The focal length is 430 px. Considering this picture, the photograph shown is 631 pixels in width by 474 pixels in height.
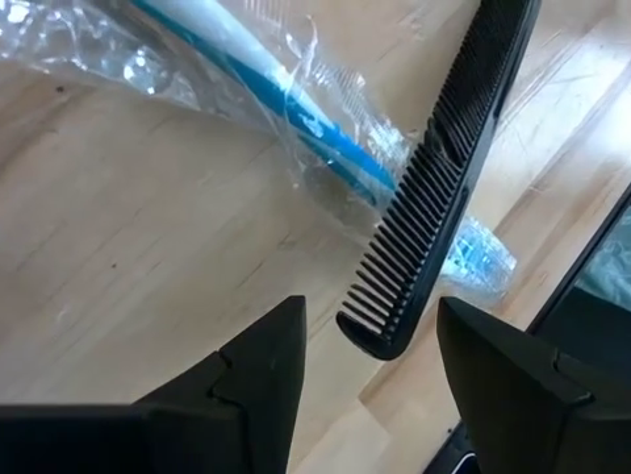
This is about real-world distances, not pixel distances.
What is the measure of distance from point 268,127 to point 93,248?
44 millimetres

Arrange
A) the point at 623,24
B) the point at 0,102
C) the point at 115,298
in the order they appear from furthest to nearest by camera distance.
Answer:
the point at 623,24 → the point at 115,298 → the point at 0,102

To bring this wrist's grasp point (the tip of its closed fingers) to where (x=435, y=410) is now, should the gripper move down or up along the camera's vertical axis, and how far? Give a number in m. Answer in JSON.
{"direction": "down", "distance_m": 0.065}

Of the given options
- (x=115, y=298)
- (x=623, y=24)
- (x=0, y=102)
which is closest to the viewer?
(x=0, y=102)

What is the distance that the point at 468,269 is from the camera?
0.161 meters

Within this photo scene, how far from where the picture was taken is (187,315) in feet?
0.327

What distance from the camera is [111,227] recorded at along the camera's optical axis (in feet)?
0.271

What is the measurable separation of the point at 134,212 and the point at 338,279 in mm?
63

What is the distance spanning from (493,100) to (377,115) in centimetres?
3.7

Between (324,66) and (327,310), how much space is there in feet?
0.226

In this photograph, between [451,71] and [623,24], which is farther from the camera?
[623,24]

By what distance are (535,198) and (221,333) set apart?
0.157 m

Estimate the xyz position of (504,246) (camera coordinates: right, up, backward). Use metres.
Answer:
(0.084, -0.004, -0.185)

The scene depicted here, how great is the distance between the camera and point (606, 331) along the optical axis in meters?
1.488

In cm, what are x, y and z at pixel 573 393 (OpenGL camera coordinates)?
(3.6, -2.2, -5.7)

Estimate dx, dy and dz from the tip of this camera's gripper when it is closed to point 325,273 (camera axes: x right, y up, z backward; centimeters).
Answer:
(-1.2, 1.0, -1.4)

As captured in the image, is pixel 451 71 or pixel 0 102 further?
pixel 451 71

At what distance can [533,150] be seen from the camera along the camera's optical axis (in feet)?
0.573

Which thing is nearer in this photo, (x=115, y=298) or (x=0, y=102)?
(x=0, y=102)

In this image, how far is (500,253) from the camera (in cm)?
18.0

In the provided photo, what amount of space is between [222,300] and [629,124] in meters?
0.251

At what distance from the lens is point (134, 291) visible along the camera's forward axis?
90 mm

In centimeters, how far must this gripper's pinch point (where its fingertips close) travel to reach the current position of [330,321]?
2.6

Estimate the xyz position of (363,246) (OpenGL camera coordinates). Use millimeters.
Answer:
(15, -3, -130)

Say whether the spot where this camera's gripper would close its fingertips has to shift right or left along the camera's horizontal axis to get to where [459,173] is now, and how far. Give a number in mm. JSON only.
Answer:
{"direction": "right", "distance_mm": 25}

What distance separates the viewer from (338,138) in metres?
0.099

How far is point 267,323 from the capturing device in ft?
0.273
